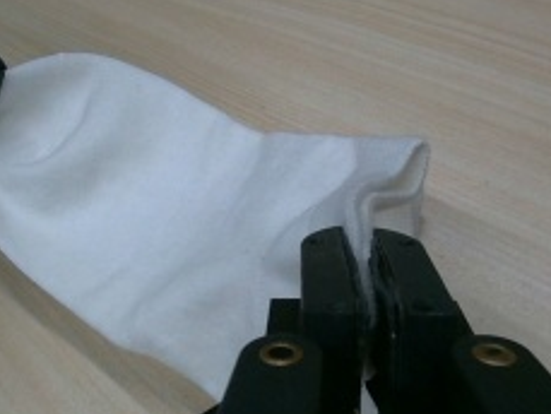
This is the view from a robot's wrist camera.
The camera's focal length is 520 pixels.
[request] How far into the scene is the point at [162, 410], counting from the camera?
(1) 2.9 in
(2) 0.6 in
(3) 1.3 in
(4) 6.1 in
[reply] (4)
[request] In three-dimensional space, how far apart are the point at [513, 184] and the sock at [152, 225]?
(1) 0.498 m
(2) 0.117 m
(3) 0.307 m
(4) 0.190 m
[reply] (2)
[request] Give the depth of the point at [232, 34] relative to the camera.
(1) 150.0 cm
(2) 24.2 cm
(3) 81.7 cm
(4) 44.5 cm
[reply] (2)
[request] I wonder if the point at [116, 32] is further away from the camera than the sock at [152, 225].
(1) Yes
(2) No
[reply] (1)
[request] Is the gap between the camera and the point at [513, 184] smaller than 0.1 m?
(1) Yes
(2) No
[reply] (2)
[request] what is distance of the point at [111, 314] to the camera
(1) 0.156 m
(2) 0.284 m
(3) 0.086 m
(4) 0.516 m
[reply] (1)
